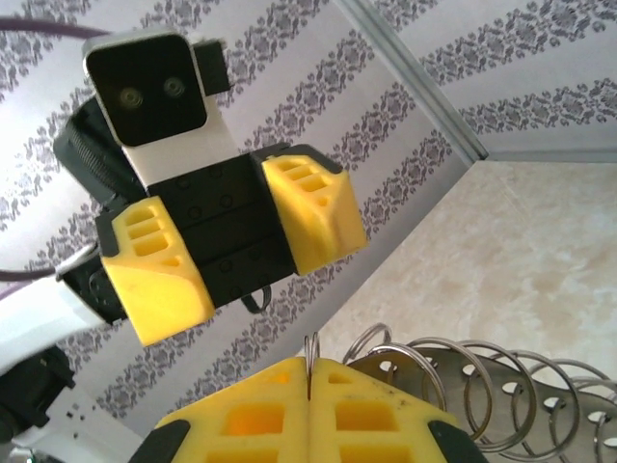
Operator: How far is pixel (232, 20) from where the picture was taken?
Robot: Around 27.3 in
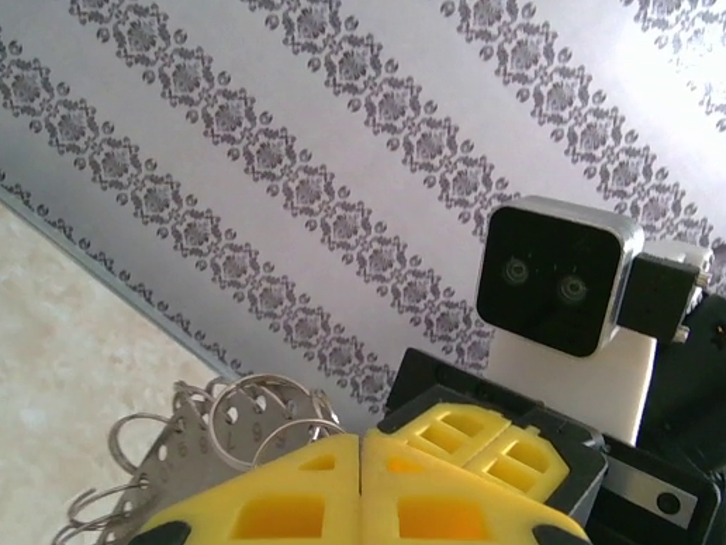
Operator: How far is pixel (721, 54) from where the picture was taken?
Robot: Around 22.4 in
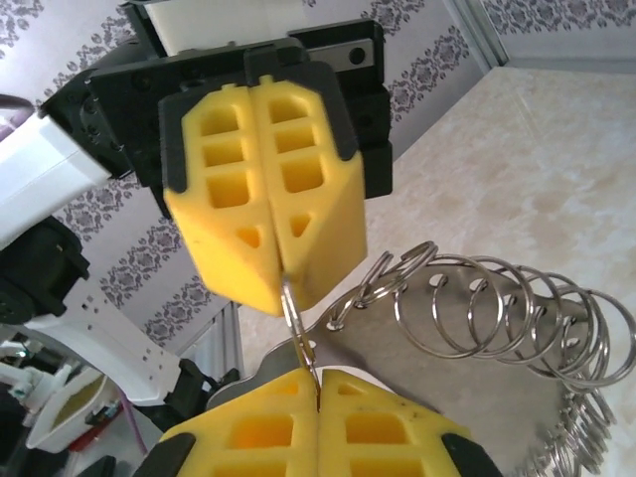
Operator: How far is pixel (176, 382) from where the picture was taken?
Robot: Around 20.6 in
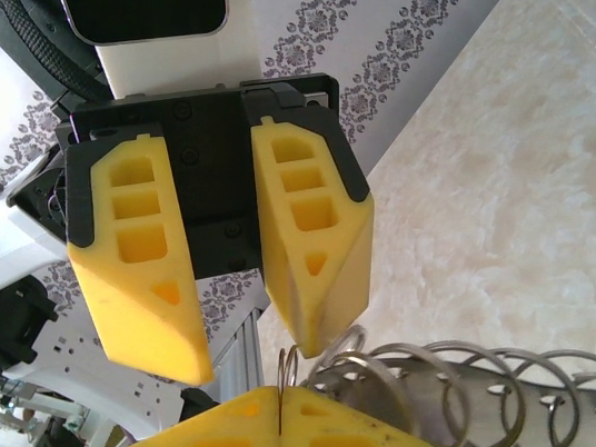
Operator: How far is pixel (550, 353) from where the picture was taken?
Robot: Around 12.6 in
